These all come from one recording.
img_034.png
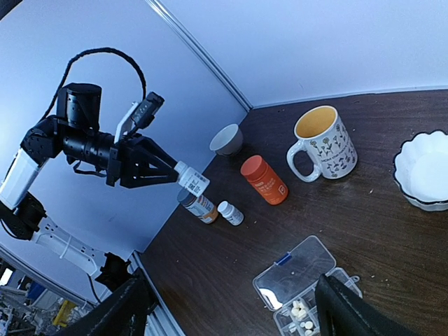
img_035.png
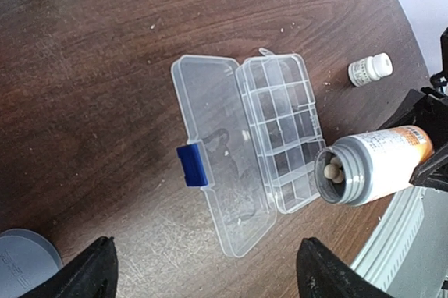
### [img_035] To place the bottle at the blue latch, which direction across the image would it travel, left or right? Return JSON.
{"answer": "left"}

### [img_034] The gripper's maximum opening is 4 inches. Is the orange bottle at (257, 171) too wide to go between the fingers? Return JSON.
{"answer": false}

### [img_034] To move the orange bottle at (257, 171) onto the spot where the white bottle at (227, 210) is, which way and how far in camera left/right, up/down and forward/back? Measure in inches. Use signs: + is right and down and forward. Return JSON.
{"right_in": -2.2, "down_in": 3.4, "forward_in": 2.7}

